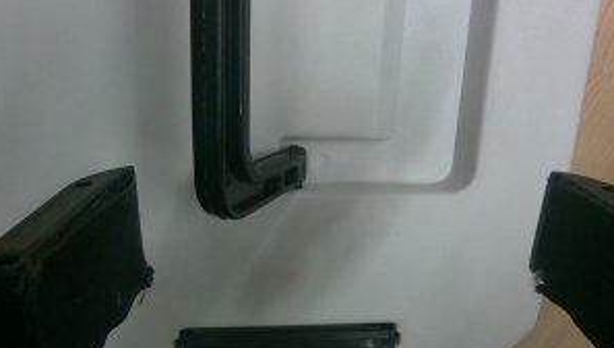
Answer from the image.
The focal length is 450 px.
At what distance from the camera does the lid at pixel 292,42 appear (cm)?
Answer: 12.5
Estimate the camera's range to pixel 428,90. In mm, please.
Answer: 134
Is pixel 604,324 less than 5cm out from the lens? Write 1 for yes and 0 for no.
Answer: 0
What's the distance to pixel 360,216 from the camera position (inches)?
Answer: 5.4
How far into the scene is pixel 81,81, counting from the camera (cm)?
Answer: 11.8
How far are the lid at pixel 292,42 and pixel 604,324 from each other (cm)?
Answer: 9.6
